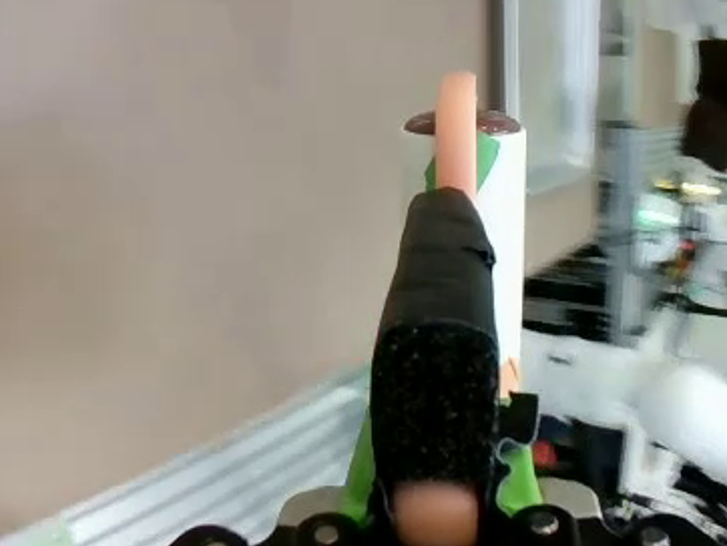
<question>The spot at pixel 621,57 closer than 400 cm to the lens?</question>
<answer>yes</answer>
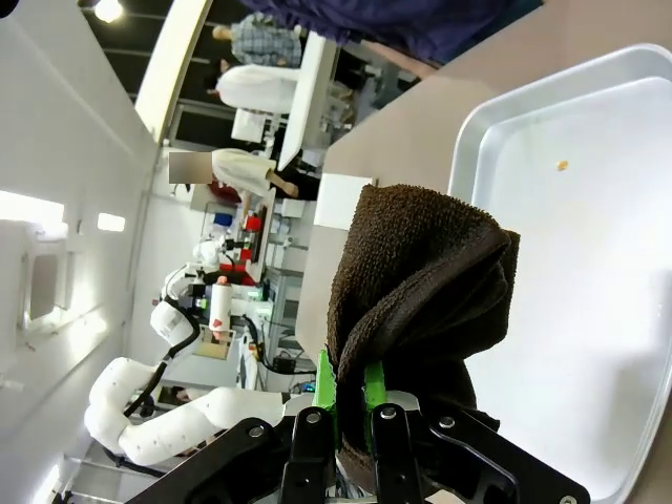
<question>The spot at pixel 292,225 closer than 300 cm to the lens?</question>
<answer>no</answer>
